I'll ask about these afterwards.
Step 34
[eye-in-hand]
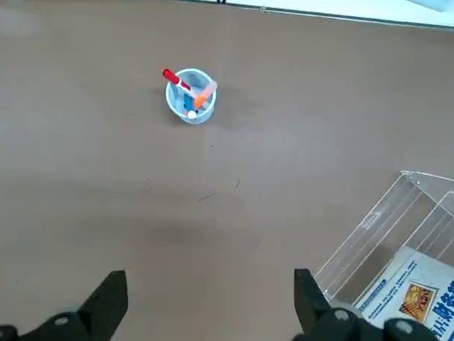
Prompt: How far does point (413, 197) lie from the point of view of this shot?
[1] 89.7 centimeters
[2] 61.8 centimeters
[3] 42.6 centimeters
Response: [2]

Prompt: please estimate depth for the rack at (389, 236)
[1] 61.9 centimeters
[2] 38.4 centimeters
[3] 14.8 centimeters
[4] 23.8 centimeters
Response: [1]

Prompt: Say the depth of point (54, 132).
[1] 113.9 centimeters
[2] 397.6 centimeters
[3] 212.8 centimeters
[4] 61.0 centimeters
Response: [4]

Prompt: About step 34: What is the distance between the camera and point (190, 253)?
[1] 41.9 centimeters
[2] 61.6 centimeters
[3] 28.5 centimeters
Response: [2]

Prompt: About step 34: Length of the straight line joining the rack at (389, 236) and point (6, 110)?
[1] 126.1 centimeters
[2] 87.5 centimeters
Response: [2]

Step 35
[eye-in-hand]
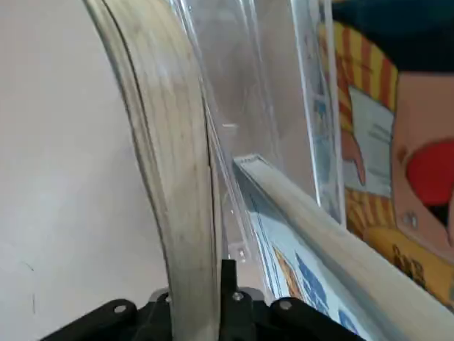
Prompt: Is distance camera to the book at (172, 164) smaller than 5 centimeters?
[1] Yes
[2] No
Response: [2]

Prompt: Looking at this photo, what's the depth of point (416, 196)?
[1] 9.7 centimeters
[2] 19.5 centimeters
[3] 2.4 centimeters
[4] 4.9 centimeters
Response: [1]

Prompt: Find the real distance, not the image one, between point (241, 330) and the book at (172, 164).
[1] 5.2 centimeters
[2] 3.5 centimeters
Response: [1]

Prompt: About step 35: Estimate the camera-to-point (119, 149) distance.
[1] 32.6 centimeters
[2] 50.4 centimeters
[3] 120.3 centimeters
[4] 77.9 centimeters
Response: [1]

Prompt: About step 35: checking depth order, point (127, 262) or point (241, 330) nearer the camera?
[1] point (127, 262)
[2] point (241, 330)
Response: [2]

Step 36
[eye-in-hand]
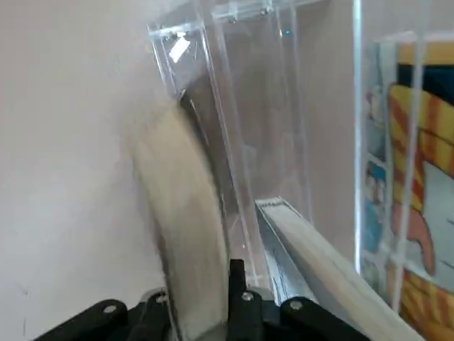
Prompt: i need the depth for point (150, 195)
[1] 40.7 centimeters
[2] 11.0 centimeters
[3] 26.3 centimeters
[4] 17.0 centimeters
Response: [2]

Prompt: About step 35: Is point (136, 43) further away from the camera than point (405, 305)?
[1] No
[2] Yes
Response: [1]

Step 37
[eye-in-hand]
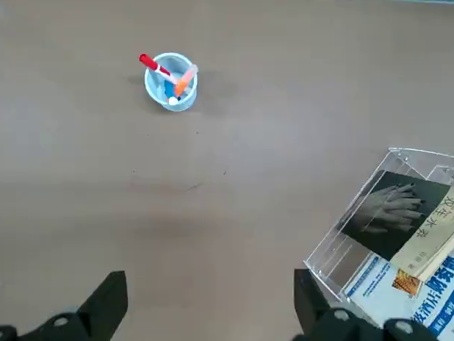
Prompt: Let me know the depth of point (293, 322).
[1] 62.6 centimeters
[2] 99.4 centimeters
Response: [1]

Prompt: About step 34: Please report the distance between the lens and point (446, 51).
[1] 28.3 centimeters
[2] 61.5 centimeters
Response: [2]

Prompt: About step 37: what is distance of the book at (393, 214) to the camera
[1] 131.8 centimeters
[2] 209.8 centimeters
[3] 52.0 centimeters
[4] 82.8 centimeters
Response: [3]

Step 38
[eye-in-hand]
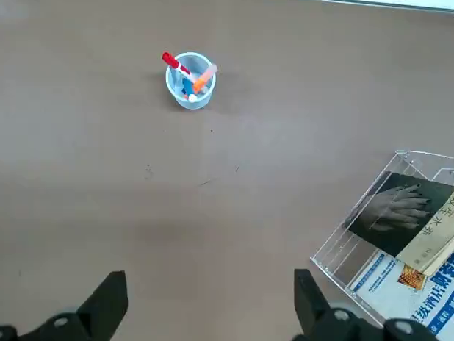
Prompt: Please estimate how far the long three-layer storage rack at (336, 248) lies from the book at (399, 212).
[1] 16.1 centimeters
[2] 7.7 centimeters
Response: [1]

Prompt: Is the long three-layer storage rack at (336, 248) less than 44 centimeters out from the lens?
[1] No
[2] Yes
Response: [1]

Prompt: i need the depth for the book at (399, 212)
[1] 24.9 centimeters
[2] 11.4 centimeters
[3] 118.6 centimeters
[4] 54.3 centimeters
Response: [4]

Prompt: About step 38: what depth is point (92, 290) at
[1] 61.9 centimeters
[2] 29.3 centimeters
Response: [1]

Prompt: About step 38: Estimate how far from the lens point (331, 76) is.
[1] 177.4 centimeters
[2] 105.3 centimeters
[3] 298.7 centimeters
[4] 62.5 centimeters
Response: [4]

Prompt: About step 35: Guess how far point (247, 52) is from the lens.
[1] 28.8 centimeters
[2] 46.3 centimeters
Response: [1]

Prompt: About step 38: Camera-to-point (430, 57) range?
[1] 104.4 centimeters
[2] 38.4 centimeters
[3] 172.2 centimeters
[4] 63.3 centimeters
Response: [4]

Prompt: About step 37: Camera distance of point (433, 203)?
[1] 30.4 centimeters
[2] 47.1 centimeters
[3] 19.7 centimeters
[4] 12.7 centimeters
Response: [2]

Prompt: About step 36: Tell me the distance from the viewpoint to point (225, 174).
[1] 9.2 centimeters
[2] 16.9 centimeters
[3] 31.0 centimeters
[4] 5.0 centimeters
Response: [3]

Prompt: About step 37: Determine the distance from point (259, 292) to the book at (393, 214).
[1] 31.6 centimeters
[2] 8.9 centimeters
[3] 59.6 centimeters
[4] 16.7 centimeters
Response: [1]

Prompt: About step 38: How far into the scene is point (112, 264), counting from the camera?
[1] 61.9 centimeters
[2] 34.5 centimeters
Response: [1]

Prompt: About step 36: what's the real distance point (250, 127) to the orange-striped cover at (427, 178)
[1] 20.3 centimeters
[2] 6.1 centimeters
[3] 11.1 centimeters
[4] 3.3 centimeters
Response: [1]

